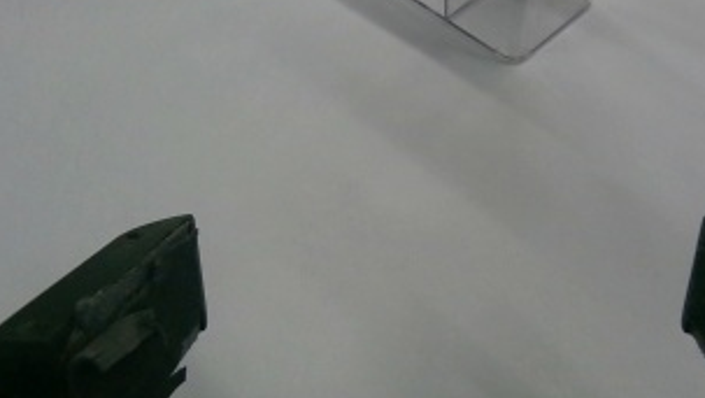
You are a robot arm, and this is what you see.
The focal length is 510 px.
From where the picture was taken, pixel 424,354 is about 165 mm away.
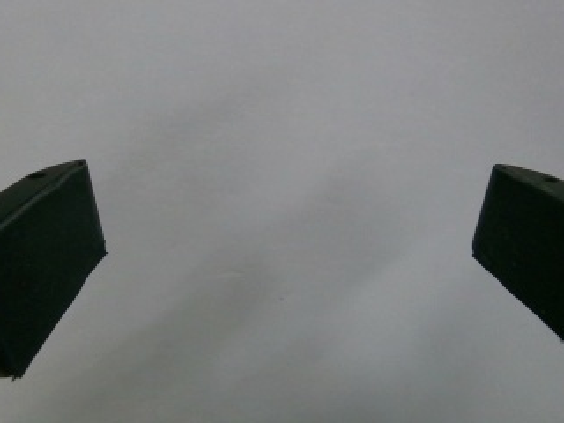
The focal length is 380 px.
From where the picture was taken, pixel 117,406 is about 131 mm away.
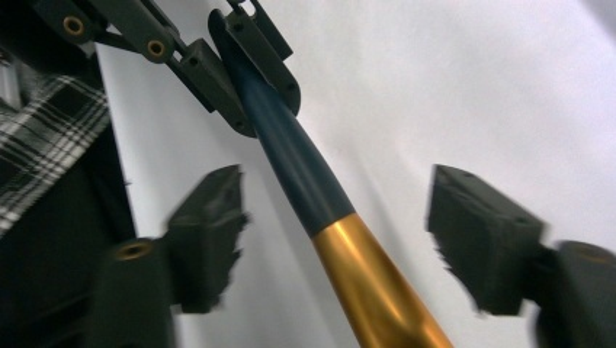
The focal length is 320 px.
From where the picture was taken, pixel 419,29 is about 176 mm away.
